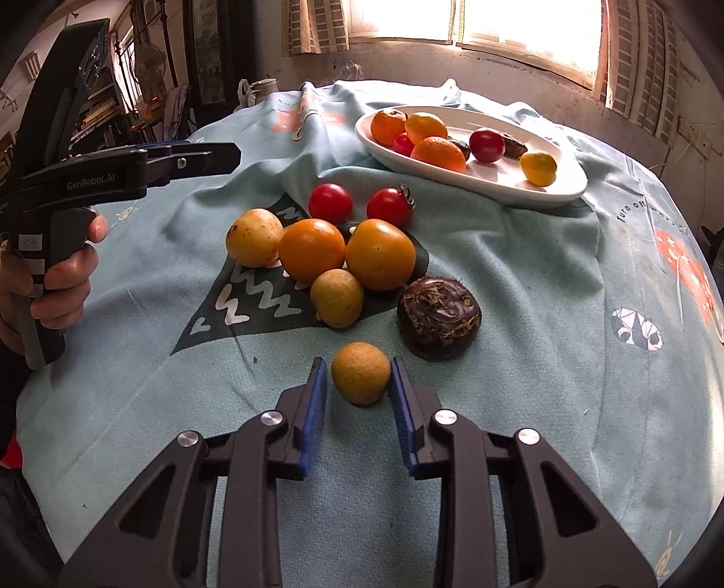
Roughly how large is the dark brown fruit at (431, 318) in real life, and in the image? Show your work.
Actual size ≈ 4.1 cm
Opposite edges: (397, 318), (481, 318)
Size in pixels = 481 - 397 = 84 px
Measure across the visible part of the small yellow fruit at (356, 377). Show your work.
Actual size ≈ 2.5 cm
Opposite edges: (346, 399), (373, 346)
Size in pixels = √((373 - 346)² + (399 - 346)²) = 59 px
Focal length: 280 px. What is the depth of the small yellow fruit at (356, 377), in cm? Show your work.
Distance from the camera = focal length · actual size / size in pixels = 280 · 2.5 / 59 = 11.9 cm
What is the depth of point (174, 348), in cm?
13.7
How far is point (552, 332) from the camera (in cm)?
12.7
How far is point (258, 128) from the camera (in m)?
0.324
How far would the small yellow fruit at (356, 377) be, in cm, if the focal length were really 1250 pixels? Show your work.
Distance from the camera = focal length · actual size / size in pixels = 1250 · 2.5 / 59 = 53.0 cm
